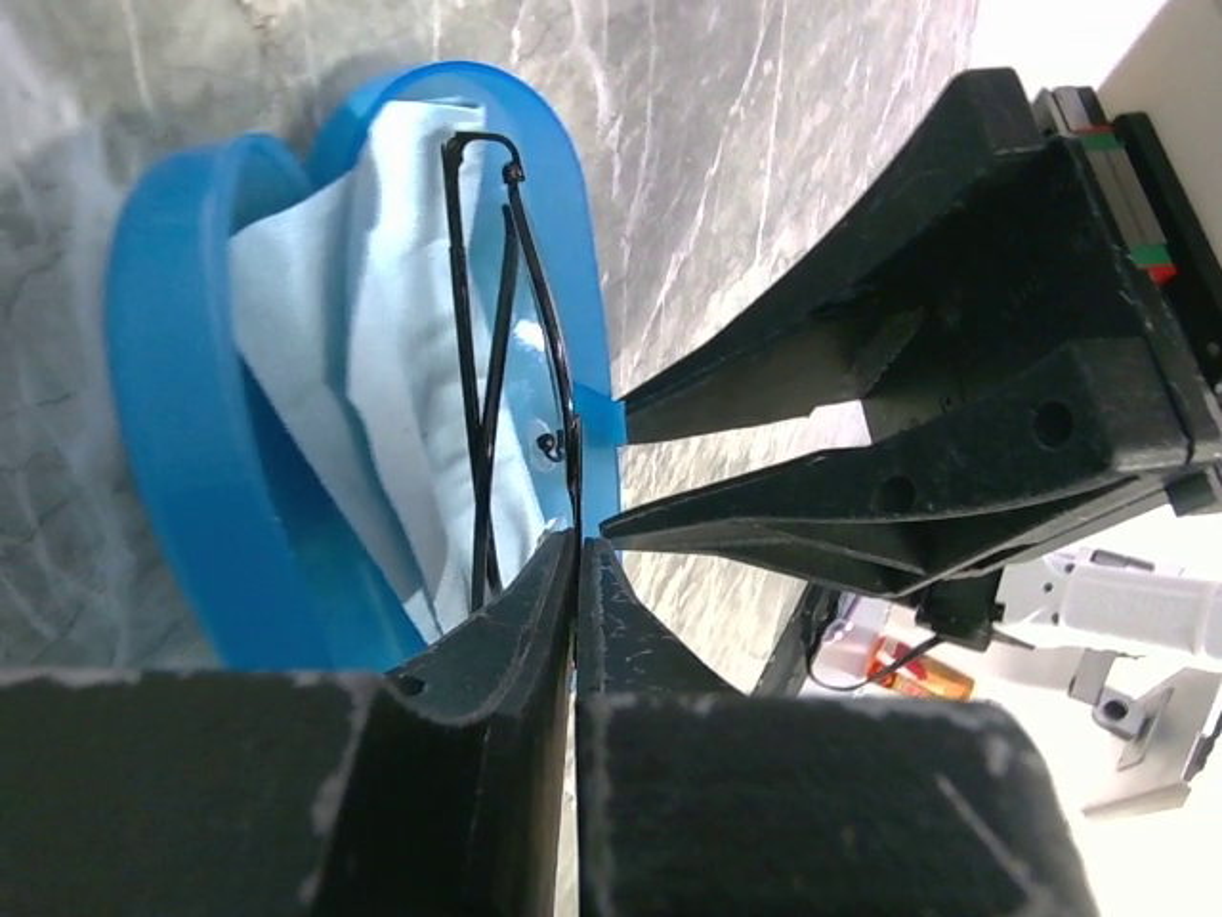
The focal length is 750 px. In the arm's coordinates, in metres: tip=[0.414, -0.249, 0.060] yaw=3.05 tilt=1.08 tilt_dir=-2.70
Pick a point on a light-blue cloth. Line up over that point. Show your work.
Light-blue cloth: at (340, 277)
Going straight down, the gripper lands at: (496, 523)
Gap right in the picture ~ -0.026 m
Gap up in the picture ~ 0.055 m
Picture right, in the arm's axes = (cos(yaw), sin(yaw)) = (cos(3.05), sin(3.05)) = (-0.996, 0.091)
Picture up, in the arm's axes = (-sin(yaw), cos(yaw)) = (-0.091, -0.996)
Move = gap right * picture right + gap up * picture up = -0.026 * (-0.996, 0.091) + 0.055 * (-0.091, -0.996) = (0.021, -0.057) m
New position = tip + move = (0.414, -0.249) + (0.021, -0.057) = (0.435, -0.306) m
Length of the move = sqrt(0.021**2 + (-0.057)**2) = 0.061 m
Lined up already (within 0.02 m)? 0.061 >= 0.02, so no
